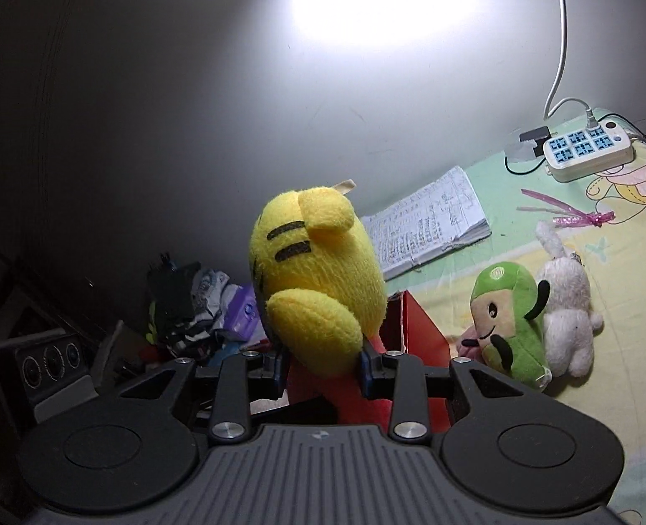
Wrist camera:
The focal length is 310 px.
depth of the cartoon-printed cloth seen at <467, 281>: 42.9 cm
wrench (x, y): not in frame
